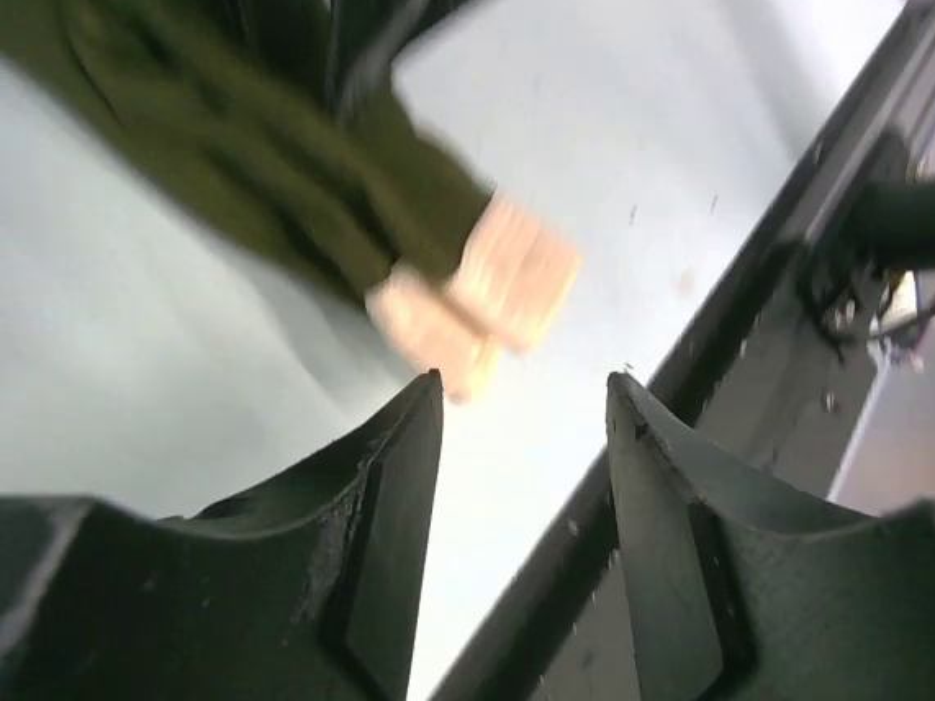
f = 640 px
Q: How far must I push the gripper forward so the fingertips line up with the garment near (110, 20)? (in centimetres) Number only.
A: 7.6
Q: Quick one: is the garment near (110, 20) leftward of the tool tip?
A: Yes.
